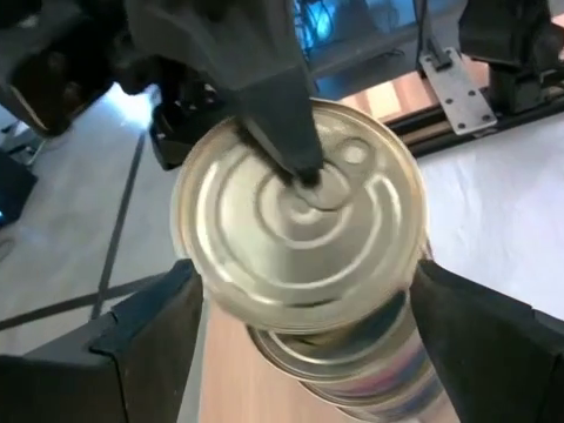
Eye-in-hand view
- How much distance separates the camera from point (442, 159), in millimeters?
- approx. 510 mm
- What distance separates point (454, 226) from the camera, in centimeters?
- approx. 44.9 cm
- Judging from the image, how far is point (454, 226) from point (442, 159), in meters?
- approx. 0.106 m
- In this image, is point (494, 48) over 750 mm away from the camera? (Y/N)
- N
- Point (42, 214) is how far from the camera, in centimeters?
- approx. 258.2 cm
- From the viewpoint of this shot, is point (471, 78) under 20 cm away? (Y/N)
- N
